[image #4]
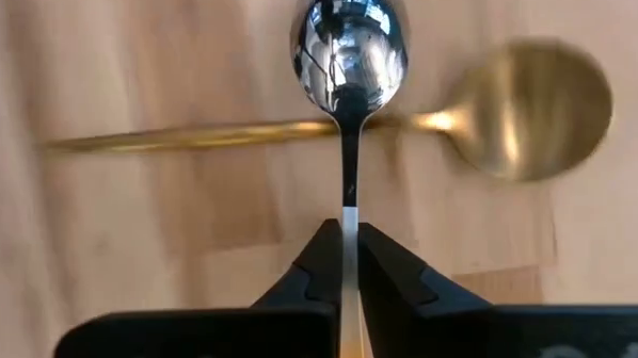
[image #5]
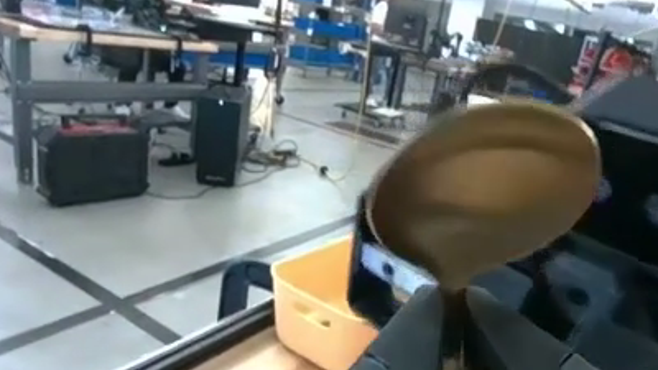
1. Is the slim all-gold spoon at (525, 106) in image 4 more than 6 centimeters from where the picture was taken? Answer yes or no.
Yes.
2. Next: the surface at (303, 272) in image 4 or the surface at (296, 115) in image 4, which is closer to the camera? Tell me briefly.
Closer: the surface at (303, 272) in image 4
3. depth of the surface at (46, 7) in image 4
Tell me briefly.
The surface at (46, 7) in image 4 sits about 12 centimeters away.
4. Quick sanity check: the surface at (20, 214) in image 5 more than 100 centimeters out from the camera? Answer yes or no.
Yes.
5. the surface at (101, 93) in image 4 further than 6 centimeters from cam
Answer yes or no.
Yes.
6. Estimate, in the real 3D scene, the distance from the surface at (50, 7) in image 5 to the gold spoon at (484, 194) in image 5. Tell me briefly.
Around 380 centimeters, point to point.
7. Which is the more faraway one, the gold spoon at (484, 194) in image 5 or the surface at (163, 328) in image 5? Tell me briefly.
Probably the surface at (163, 328) in image 5.
